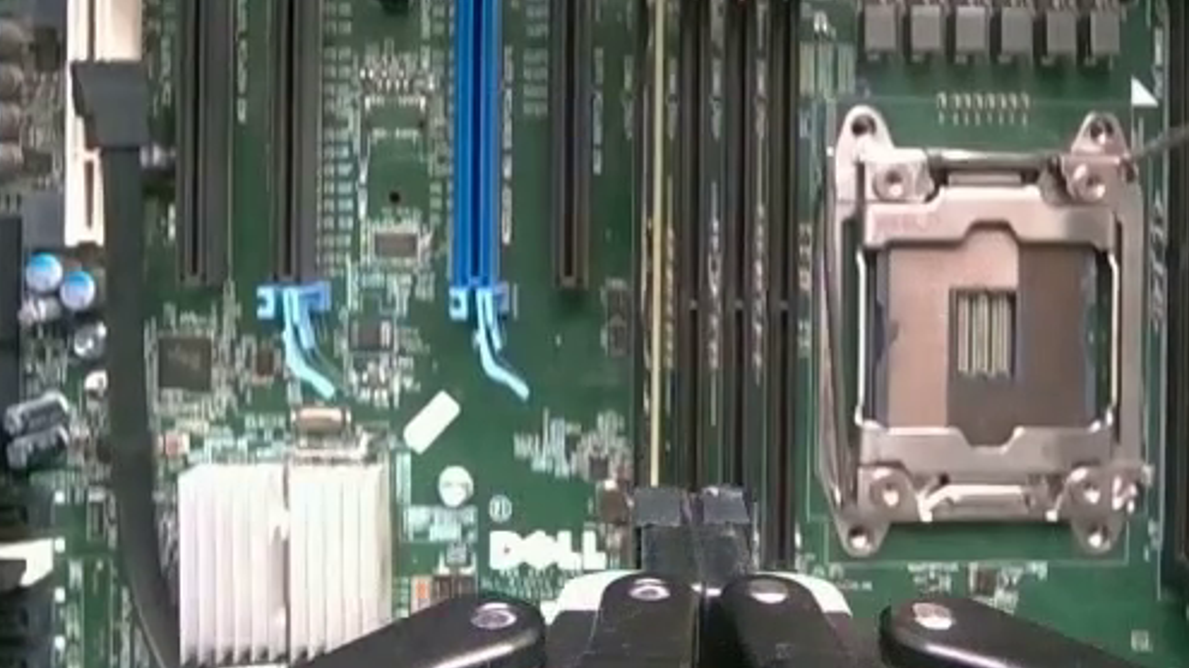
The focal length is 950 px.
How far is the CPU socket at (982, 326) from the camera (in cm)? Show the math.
Physical size ≈ 8.3 cm
Edge pixels: (981, 153), (984, 521)
Size in the image = √((984 - 981)² + (521 - 153)²) = 368 px
Distance = focal length · physical size / size in the image = 950 · 8.3 / 368 = 21.4 cm
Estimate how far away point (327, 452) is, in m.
0.21
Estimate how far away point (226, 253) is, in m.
0.21
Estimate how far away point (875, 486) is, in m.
0.21
